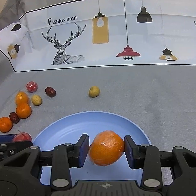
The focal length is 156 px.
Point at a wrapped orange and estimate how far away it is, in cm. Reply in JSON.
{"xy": [107, 150], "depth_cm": 13.3}
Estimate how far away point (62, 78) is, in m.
0.45
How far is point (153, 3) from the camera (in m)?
0.47
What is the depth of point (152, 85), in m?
0.37
